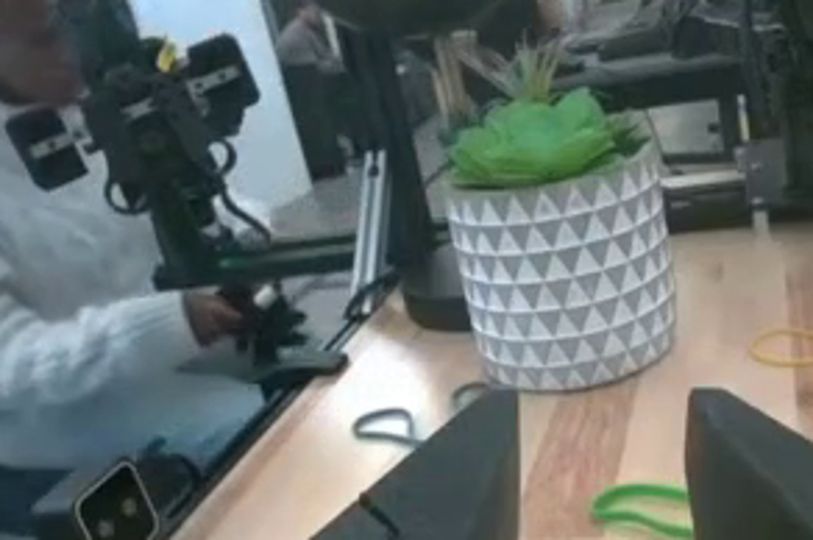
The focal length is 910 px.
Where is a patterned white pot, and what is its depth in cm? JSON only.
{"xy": [561, 246], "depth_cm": 50.6}
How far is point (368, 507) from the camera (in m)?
0.074
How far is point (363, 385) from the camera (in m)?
0.606
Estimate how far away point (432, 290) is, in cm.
68.7
